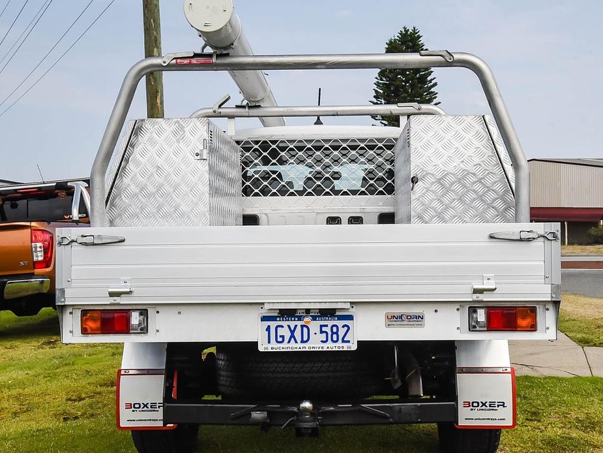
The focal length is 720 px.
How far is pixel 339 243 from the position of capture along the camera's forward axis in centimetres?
321

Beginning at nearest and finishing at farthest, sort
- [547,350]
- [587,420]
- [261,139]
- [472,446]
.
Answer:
[472,446] < [587,420] < [261,139] < [547,350]

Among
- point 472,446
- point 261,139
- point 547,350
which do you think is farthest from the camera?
point 547,350

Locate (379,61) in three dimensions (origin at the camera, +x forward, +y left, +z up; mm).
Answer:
(3981, -431, 914)

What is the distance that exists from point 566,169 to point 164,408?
46710mm

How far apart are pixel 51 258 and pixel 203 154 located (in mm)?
3994

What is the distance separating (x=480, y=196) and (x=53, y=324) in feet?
25.4

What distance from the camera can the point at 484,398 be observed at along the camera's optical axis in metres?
3.63

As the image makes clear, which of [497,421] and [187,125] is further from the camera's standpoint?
[187,125]

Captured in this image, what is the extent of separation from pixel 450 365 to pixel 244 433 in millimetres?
1701

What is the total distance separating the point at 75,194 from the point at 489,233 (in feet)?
22.6

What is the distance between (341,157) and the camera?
20.1 feet

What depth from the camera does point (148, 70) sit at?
158 inches

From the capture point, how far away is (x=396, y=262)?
3200 mm

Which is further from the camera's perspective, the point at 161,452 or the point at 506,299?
the point at 161,452

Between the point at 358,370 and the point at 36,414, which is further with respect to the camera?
the point at 36,414

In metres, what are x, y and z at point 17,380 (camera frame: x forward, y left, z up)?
(6.58, 2.57, -1.39)

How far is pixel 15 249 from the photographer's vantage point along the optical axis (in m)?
8.15

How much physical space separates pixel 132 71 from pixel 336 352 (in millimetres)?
1925

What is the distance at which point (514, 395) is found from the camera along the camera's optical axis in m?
3.65

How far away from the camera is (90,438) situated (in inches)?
184

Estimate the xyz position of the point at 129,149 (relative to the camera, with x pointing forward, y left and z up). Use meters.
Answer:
(5.08, 1.21, 0.54)

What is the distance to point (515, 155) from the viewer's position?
3.88 meters
